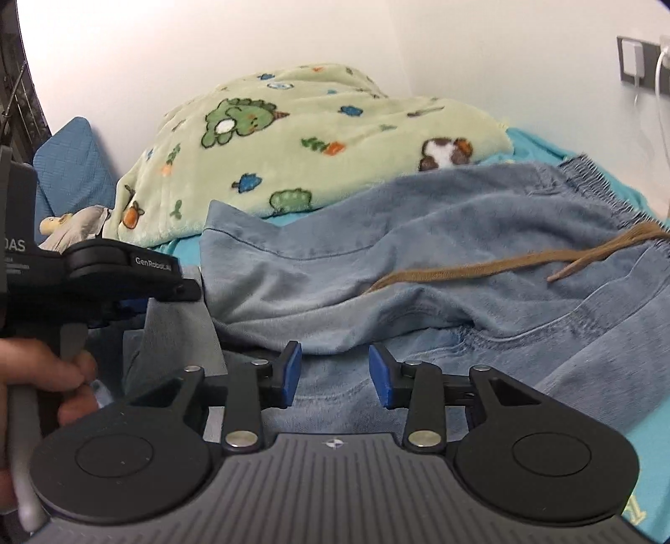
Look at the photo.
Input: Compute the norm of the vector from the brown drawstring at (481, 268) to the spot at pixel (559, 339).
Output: around 3.4 inches
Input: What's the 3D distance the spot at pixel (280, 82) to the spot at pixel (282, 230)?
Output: around 21.3 inches
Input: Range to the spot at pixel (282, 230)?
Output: around 15.5 inches
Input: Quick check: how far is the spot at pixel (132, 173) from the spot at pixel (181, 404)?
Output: around 33.7 inches
